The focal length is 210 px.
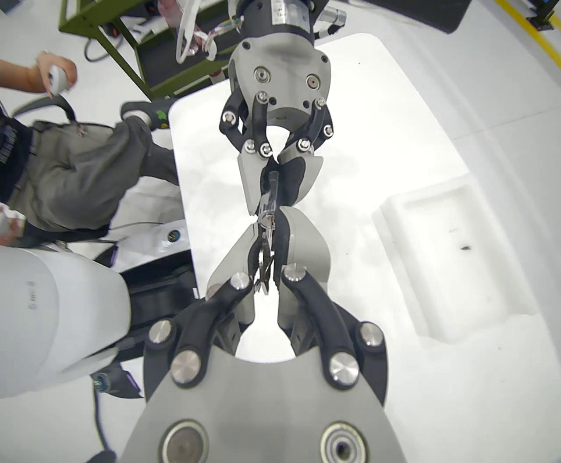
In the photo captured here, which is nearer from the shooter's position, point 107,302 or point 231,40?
point 107,302

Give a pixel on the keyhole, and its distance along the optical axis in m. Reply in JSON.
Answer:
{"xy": [267, 218], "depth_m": 0.134}

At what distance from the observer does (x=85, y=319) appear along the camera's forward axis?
327mm

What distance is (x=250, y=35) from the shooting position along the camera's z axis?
0.14m

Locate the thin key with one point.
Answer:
(265, 260)

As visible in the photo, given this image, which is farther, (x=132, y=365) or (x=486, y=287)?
(x=132, y=365)

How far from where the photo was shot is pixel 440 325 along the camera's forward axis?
30.7 centimetres

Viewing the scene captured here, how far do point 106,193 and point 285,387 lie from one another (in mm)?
625

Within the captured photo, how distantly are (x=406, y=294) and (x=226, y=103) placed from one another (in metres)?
0.41

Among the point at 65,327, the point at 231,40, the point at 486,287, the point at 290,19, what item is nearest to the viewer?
the point at 290,19

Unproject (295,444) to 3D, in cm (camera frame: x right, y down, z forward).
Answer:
(0.5, 4.9, 4.4)

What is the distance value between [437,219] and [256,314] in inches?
15.16

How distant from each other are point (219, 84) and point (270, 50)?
524mm

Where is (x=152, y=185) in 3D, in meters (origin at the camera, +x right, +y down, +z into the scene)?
(-0.686, -0.230, 1.198)

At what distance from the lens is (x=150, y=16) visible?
164.6 centimetres

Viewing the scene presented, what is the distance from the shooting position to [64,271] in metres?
0.33

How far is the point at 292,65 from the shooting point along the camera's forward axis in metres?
0.14

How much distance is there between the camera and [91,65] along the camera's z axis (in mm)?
1703

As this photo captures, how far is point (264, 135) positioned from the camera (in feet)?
0.48
